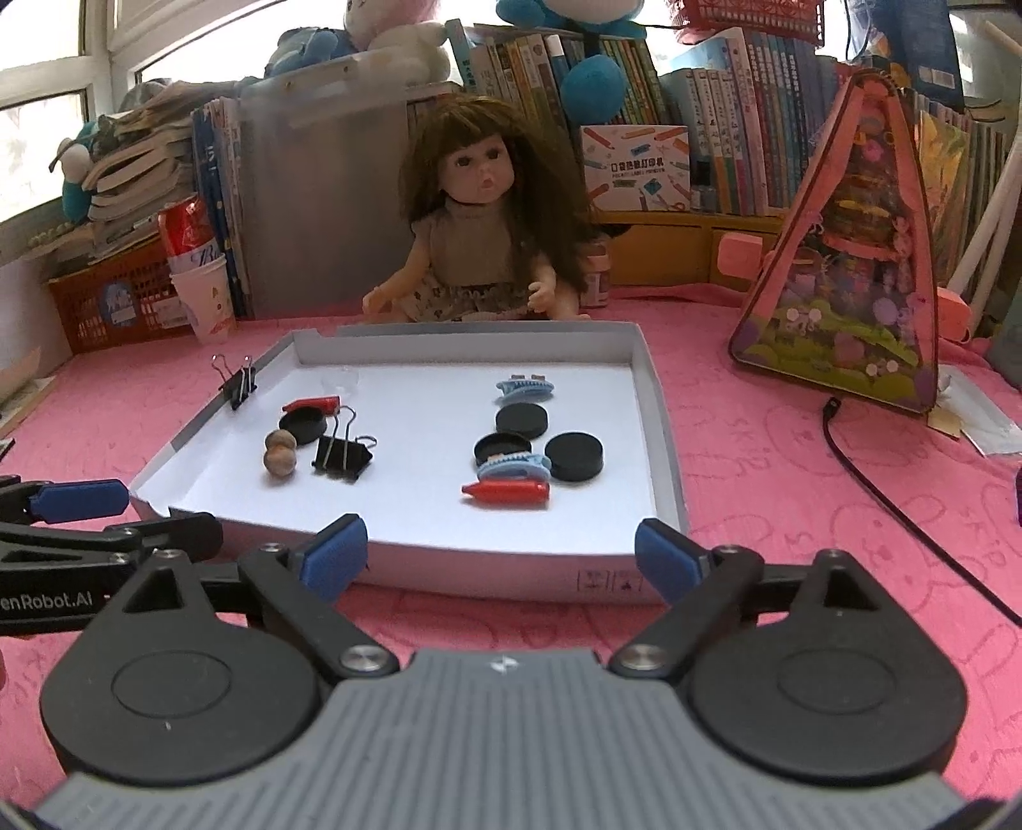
Planning a pinch grasp: is the black puck at <576, 453> narrower than the 1.6 centimetres finger gap? Reply YES or NO.
NO
Estimate the distance from the camera to the blue hair clip at <519, 465>.
~25.0 centimetres
How far apart, point to point, are the black round cap at <498, 442> and the blue hair clip at <519, 465>?
~3.9 centimetres
